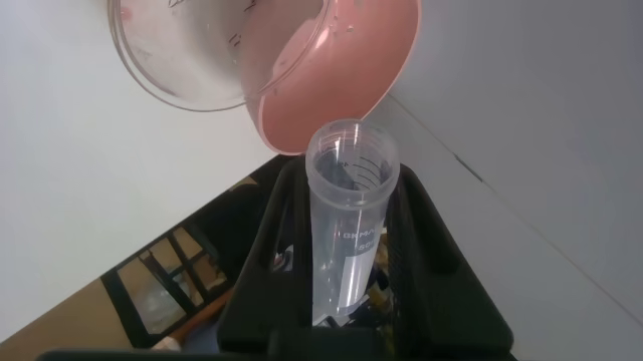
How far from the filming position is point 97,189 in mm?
264

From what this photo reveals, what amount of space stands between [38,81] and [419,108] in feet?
1.236

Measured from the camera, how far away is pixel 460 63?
0.322 metres

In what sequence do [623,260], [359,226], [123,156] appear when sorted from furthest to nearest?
[623,260], [123,156], [359,226]

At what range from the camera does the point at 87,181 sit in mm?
251

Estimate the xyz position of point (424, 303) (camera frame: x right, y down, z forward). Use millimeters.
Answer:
(23, 26, 72)

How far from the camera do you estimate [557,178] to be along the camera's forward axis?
30.9cm

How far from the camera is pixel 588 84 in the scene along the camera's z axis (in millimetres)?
236

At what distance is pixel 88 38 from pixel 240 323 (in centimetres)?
19.1

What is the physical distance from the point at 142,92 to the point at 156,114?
2.5cm

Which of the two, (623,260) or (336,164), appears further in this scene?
(623,260)

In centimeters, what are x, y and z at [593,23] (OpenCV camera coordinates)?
(18.0, -10.6, 21.2)

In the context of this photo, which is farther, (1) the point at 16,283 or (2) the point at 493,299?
(2) the point at 493,299

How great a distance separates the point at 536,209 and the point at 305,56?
294 mm

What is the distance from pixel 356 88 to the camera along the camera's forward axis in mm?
309

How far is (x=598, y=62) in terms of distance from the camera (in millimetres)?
223

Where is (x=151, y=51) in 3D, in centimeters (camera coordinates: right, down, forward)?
(-10.7, -8.5, 20.7)

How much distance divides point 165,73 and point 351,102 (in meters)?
0.162

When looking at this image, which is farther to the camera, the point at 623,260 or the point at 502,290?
the point at 502,290

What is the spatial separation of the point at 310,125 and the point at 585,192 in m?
0.255

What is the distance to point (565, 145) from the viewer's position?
28.1 cm

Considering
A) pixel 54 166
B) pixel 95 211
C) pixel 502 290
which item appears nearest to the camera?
pixel 54 166

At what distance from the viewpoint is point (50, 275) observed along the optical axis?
1.004 feet
